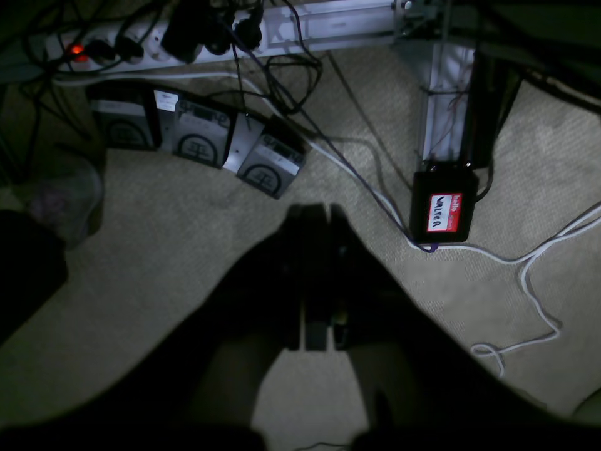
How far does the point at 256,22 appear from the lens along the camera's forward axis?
398 millimetres

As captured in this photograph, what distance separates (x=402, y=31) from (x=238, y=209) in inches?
14.85

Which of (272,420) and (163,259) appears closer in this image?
(163,259)

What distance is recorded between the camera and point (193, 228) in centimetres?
65.1

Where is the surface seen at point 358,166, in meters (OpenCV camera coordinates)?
(0.097, -0.097, 0.564)

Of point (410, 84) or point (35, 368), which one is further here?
point (35, 368)

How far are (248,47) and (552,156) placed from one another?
51.8 centimetres

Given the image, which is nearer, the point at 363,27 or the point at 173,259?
the point at 363,27

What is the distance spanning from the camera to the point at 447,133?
484 mm

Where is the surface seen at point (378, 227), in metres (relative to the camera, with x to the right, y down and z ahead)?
(0.150, 0.004, 0.649)

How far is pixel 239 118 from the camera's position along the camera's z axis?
0.522m

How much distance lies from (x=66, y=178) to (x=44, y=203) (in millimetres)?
56

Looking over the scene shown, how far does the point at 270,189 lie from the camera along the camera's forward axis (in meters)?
0.576

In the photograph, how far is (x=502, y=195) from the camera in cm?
60.5

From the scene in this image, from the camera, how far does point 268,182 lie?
56.8cm

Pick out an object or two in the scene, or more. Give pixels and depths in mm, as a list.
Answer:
- red name tag (444, 210): 534 mm

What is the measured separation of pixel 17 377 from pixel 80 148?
86.8 centimetres

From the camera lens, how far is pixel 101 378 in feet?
3.187
